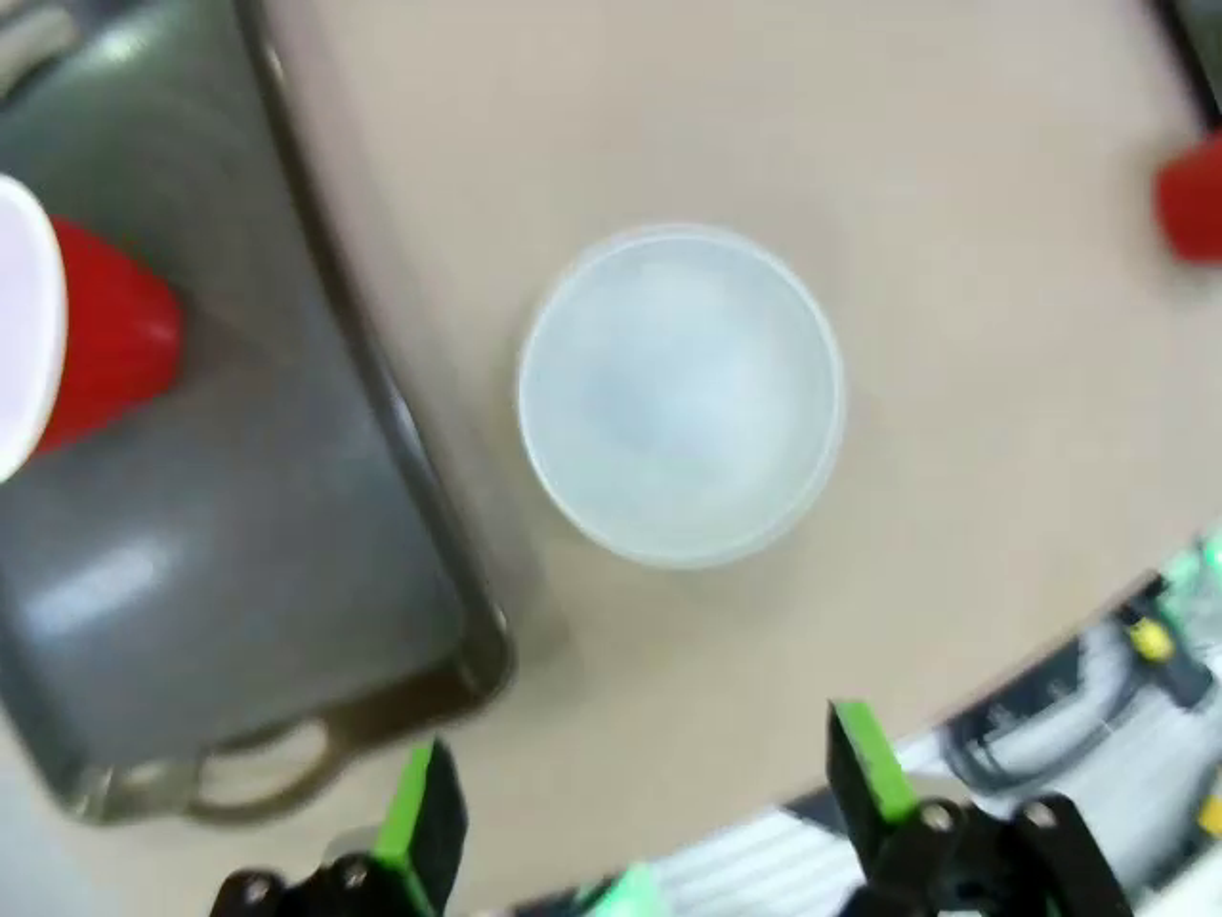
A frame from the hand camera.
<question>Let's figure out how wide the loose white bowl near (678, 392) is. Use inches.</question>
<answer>5in, roughly.</answer>
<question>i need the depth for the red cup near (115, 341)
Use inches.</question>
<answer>The camera is 7in from the red cup near (115, 341).</answer>
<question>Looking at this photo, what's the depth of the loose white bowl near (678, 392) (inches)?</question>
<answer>I'd say 10in.</answer>
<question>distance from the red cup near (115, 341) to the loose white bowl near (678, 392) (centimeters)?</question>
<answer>It comes to 20cm.</answer>
